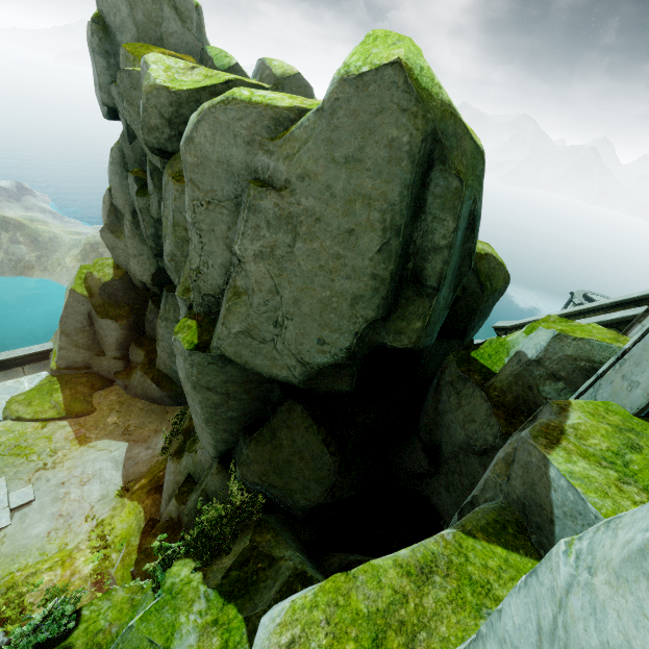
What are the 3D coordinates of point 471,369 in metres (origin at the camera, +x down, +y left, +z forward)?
(0.96, -3.15, 7.13)

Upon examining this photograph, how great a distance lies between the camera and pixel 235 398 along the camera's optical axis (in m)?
7.45

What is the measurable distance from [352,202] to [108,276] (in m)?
19.2

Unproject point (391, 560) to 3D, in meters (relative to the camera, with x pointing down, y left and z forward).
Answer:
(1.97, -0.56, 2.77)

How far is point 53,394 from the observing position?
1854 centimetres

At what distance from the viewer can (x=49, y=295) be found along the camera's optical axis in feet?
145

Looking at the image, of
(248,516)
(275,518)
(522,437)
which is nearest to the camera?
(522,437)

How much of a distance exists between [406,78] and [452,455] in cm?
656

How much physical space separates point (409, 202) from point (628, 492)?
3.92m

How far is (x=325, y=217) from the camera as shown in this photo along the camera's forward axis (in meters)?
4.94

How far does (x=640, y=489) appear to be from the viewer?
118 inches

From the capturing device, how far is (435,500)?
7.53m

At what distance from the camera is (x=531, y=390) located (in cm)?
591

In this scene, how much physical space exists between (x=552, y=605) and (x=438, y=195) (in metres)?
4.69

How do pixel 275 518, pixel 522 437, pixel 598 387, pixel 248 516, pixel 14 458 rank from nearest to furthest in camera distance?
pixel 522 437
pixel 598 387
pixel 248 516
pixel 275 518
pixel 14 458

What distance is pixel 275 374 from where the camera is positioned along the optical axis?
635 centimetres

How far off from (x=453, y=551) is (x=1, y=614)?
16061 mm

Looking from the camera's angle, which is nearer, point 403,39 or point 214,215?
point 403,39

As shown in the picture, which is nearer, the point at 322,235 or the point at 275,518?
the point at 322,235

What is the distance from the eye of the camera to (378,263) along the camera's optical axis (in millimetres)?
4930

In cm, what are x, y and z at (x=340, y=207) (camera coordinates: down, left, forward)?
(-169, -23, 484)

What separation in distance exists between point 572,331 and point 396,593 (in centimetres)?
526

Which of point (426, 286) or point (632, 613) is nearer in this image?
point (632, 613)
